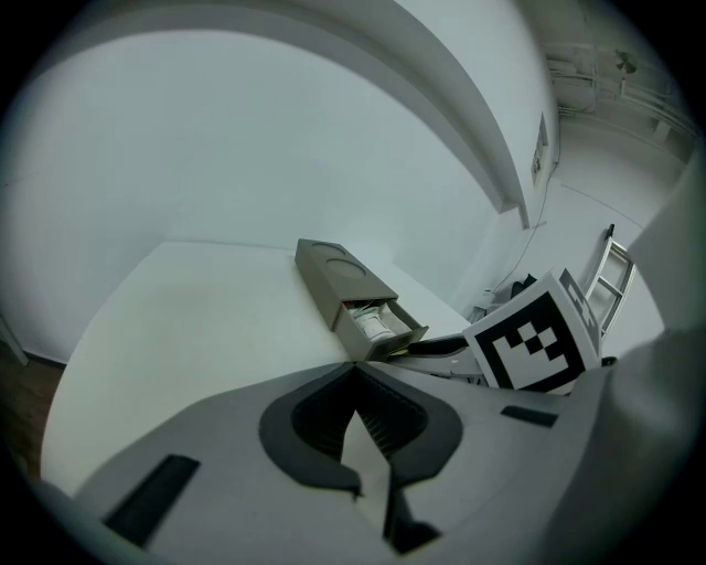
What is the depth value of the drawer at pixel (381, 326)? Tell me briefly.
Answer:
Roughly 9.5 inches from the viewpoint.
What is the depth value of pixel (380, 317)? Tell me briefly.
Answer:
Roughly 10.6 inches from the viewpoint.
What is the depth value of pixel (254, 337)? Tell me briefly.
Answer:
Roughly 7.9 inches from the viewpoint.
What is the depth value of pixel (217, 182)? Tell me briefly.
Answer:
Roughly 11.9 inches from the viewpoint.
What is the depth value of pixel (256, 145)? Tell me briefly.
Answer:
Roughly 11.8 inches from the viewpoint.
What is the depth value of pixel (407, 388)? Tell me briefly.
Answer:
Roughly 2.6 inches from the viewpoint.
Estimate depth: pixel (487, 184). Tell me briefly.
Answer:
Approximately 29.1 inches.
